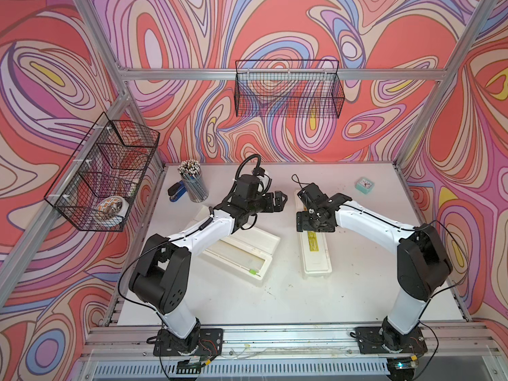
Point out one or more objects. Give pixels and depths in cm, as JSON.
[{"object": "aluminium front rail", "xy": [292, 354], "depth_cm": 73.6}, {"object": "tape roll in basket", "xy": [112, 205], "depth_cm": 74.3}, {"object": "cup of pencils", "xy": [190, 170], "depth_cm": 95.3}]
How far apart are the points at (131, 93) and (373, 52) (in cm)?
90.9
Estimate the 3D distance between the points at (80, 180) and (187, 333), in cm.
50.6
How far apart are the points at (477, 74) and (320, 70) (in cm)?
50.1
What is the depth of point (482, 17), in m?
0.761
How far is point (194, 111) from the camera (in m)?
1.048
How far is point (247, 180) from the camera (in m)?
0.687
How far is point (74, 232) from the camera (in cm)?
72.2
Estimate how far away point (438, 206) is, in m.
0.985
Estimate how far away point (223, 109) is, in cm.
104.7
